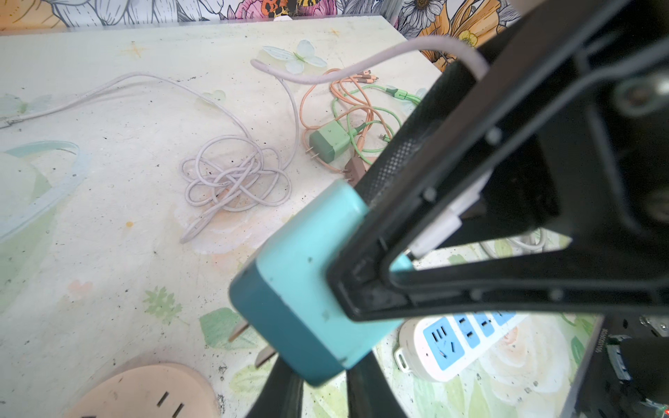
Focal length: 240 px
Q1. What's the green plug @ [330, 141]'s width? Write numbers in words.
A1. five centimetres

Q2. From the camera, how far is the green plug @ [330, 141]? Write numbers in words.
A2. thirty-one centimetres

